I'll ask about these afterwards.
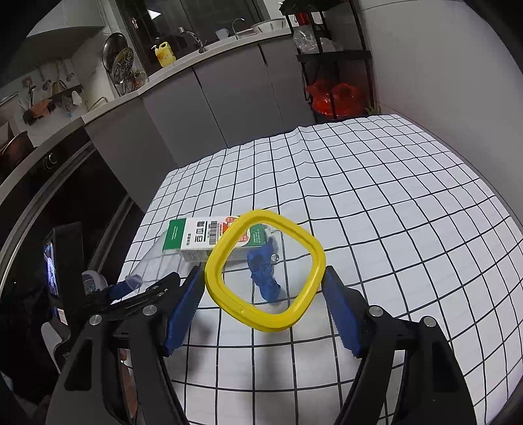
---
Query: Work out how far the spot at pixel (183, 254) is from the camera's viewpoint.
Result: 21.9 cm
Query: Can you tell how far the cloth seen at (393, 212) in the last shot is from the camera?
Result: 22.1 cm
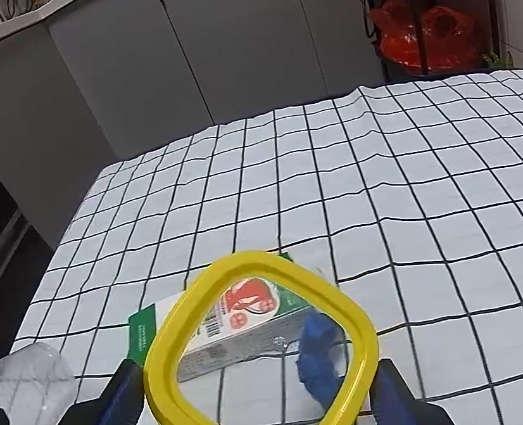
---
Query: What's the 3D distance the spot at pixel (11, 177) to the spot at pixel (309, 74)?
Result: 82.4 cm
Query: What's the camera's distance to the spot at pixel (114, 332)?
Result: 28.1 cm
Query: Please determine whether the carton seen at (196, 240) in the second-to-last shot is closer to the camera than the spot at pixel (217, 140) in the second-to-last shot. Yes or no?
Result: yes
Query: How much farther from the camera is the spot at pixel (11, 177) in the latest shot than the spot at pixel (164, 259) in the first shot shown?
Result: 45.1 cm
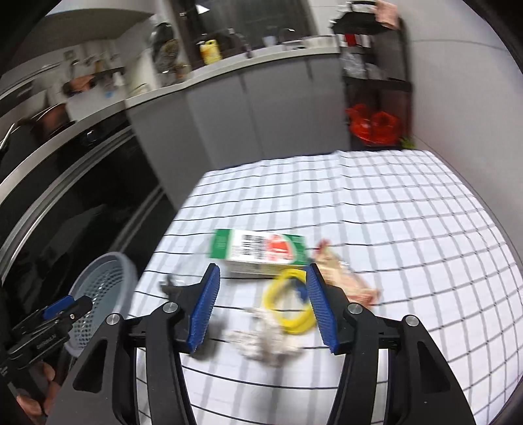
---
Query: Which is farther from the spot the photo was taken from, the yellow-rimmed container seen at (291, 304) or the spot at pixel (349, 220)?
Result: the spot at pixel (349, 220)
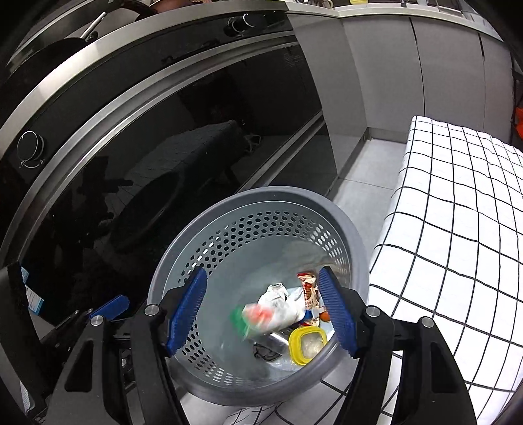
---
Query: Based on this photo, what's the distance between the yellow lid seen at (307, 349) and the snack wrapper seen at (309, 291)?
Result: 11.0 cm
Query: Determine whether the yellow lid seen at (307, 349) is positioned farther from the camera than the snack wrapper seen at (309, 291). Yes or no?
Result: no
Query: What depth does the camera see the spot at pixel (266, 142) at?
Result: 45.8 cm
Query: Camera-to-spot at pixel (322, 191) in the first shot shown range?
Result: 28.5 cm
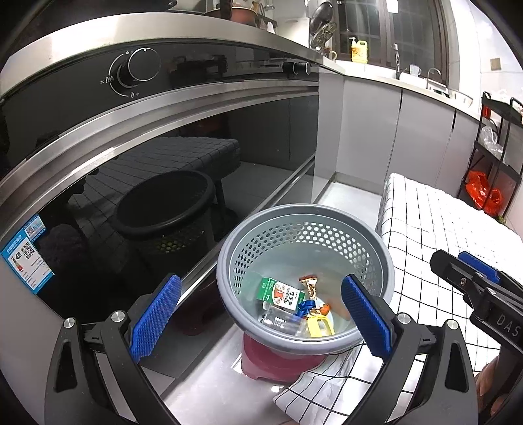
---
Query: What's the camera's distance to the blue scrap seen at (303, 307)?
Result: 42.8 cm
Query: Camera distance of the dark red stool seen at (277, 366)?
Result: 35.6 cm
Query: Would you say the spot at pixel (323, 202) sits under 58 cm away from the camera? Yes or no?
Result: no
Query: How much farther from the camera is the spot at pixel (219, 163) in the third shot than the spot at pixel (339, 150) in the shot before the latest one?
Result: 49.3 cm
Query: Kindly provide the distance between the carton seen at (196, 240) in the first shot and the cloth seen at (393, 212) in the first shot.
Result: 24.6 cm
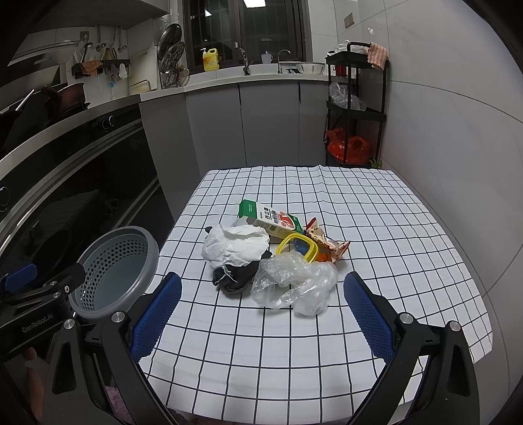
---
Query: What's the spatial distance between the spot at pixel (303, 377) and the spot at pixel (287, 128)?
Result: 122.6 cm
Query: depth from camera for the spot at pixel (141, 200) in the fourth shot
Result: 29.4 cm
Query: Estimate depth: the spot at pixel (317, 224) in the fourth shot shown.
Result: 24.6 cm
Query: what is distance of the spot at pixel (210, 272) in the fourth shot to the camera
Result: 32.8 cm
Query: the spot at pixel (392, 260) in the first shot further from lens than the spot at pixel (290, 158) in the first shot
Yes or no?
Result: no
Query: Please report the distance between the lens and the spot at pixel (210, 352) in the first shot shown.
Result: 17.5 cm
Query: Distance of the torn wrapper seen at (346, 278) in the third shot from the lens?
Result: 20.7 cm
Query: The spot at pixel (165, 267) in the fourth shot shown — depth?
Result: 25.8 cm
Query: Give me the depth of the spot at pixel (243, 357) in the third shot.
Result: 19.0 cm
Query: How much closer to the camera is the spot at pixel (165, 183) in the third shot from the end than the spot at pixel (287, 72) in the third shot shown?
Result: 49.2 cm
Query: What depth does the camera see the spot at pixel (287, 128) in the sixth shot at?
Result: 113.9 cm
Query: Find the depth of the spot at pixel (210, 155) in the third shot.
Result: 121.2 cm
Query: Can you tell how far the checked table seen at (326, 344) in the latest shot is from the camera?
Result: 23.2 cm
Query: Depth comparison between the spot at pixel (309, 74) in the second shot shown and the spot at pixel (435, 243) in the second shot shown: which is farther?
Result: the spot at pixel (309, 74) in the second shot shown
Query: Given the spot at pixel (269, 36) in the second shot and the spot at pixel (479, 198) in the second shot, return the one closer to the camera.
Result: the spot at pixel (479, 198) in the second shot
